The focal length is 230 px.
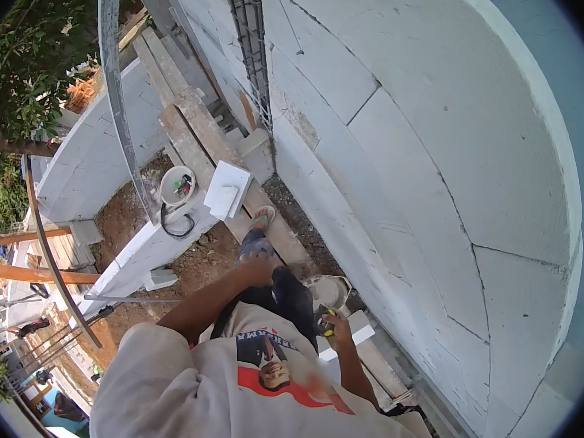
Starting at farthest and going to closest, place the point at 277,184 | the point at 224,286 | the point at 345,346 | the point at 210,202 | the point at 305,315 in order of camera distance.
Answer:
the point at 277,184 > the point at 210,202 > the point at 305,315 > the point at 345,346 > the point at 224,286

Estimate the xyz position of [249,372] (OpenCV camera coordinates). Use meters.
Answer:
(-0.056, 0.211, 0.254)

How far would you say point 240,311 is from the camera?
0.463m

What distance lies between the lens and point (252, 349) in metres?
0.323

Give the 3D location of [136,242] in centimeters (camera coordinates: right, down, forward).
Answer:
(-117.8, 17.9, 140.2)

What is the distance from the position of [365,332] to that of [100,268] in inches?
175.41

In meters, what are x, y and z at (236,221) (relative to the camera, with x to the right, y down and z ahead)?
(-0.323, 0.018, 1.292)

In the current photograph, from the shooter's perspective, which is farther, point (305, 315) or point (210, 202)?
point (210, 202)

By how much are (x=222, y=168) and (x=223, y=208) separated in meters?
0.214

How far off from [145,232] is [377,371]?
213.1 centimetres

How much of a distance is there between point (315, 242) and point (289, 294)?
7.298 ft

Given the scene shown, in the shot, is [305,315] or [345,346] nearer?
[345,346]

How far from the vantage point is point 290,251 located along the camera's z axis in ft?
4.346

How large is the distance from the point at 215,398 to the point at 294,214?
2873 millimetres

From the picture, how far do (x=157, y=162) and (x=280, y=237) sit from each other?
9.138 feet

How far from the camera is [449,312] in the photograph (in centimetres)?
47.7

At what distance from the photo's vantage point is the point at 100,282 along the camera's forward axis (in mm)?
1435

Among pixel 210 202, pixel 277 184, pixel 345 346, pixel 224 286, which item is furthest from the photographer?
pixel 277 184

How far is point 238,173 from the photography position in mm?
1136

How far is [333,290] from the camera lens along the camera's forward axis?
123.8 centimetres

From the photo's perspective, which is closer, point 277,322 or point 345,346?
point 277,322

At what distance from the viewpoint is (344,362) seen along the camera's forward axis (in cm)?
50.6

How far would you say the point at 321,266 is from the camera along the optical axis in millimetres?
3077
